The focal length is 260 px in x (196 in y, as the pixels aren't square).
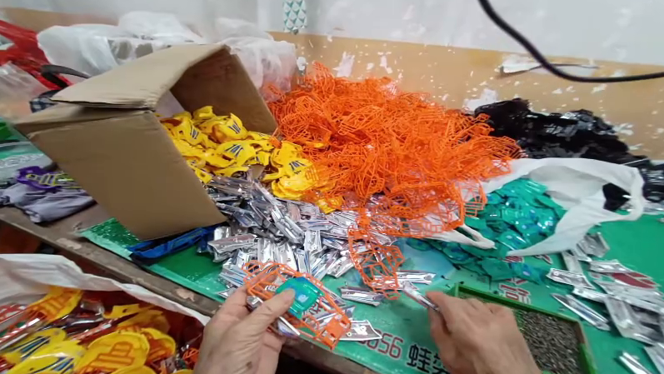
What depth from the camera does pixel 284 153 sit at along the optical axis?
0.567 metres

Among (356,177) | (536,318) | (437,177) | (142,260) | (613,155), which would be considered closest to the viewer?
(536,318)

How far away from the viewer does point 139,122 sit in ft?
0.946

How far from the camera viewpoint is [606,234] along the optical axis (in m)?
0.482

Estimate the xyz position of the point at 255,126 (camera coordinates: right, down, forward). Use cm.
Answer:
(-17.1, -18.2, 59.6)

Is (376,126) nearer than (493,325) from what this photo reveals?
No

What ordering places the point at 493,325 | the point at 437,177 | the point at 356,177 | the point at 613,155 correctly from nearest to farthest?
the point at 493,325 → the point at 437,177 → the point at 356,177 → the point at 613,155

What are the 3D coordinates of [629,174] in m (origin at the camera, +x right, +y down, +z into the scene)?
(0.501, -0.028, 0.433)

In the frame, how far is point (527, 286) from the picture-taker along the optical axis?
1.232 ft

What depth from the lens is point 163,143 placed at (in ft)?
1.015

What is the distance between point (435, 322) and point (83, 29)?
0.984 meters

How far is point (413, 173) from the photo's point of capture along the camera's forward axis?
1.636 ft

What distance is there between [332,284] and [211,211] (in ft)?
0.709

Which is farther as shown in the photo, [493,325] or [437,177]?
[437,177]

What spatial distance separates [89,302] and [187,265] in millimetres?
168

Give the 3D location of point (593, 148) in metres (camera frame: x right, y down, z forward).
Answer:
(0.577, -0.112, 0.568)

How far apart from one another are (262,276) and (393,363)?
18.4 centimetres

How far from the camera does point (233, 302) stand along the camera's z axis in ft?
0.842

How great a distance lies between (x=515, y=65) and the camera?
693mm

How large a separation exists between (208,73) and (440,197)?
1.724 ft

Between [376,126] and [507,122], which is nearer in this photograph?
[376,126]

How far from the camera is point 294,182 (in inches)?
19.79

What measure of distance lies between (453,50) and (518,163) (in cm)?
49.8
